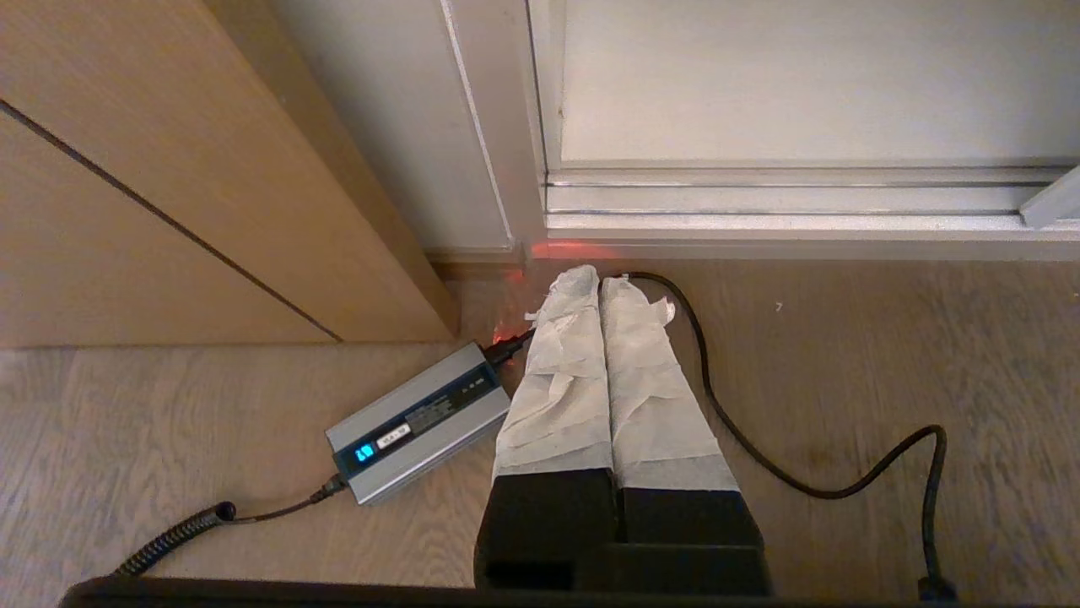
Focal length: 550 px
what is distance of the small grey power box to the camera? Around 67.6 centimetres.
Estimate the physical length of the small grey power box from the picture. Around 22.1 centimetres.
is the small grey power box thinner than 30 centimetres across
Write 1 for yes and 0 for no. 1
